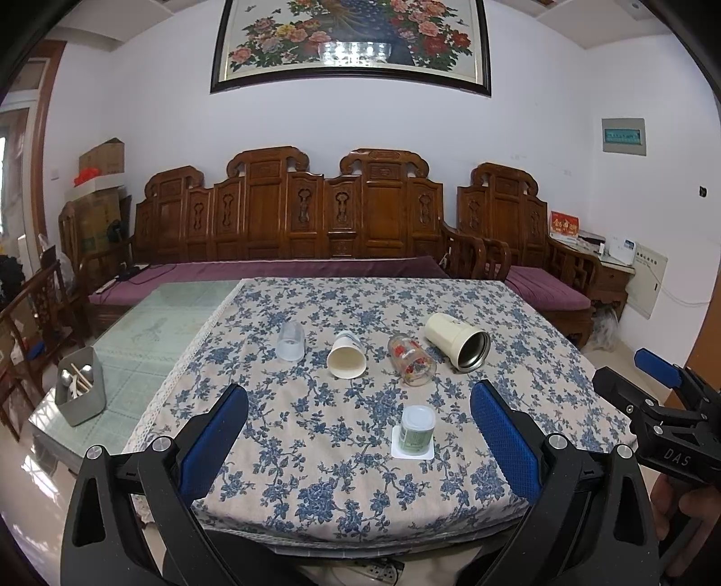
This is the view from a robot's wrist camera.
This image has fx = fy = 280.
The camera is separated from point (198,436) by 7.3 centimetres.
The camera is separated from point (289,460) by 33.9 centimetres.
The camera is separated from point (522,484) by 6.2 centimetres.
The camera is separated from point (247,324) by 67.0 centimetres.
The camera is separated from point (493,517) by 27.6 centimetres.
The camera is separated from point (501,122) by 135.1 centimetres.
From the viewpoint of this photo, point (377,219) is 155.5 centimetres away.
